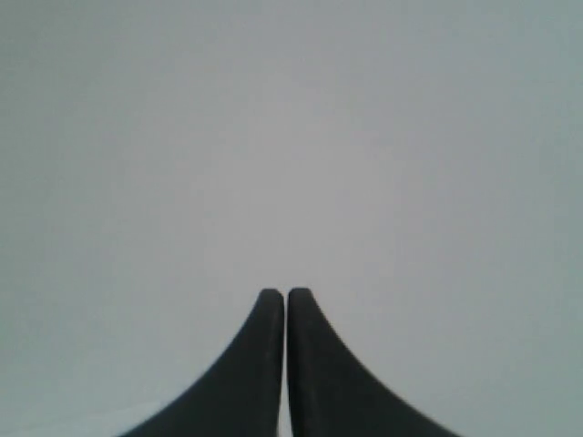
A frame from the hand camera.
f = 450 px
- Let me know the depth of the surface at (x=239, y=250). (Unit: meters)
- Around 0.575 meters.
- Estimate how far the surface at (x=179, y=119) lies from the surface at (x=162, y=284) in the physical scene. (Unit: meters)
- Around 0.212 meters.
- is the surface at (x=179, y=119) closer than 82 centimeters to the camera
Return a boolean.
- True
